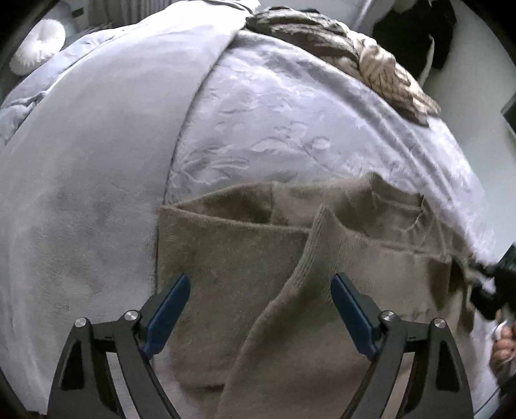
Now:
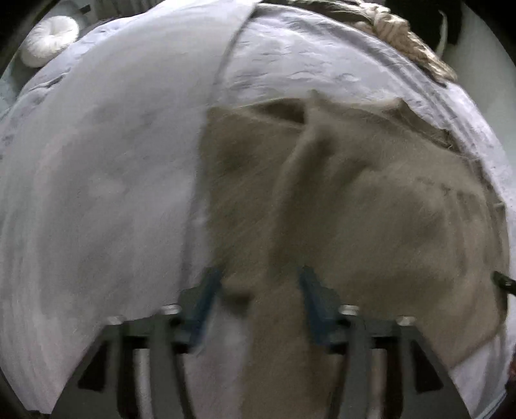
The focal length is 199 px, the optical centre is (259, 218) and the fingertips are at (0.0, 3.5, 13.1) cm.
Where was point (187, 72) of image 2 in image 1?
[145, 143]
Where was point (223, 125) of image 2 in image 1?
[175, 229]
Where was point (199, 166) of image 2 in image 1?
[153, 277]
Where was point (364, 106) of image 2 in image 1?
[331, 189]
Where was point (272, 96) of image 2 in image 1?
[230, 182]
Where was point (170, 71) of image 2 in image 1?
[127, 140]
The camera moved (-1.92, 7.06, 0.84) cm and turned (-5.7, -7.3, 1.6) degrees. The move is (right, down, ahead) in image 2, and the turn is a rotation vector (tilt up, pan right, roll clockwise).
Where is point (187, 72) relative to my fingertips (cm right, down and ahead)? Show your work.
Same point in image 1: (145, 143)
Lens distortion: too large to triangulate
Depth by eye ≈ 16.3 cm
Right of the camera ≈ -7.9 cm
Down from the camera ≈ -16.0 cm
From the fingertips = (right, down, depth) − fingertips = (-7.9, -16.0, 16.3) − (0.0, 3.5, 13.1) = (-7.9, -19.5, 3.2) cm
Between the fingers? no
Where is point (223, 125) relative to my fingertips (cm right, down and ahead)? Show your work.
Same point in image 1: (175, 229)
Lens distortion: too large to triangulate
Depth by eye ≈ 14.8 cm
Right of the camera ≈ -3.0 cm
Down from the camera ≈ -7.7 cm
From the fingertips = (right, down, depth) − fingertips = (-3.0, -7.7, 14.8) − (0.0, 3.5, 13.1) = (-3.0, -11.2, 1.7) cm
Between the fingers? no
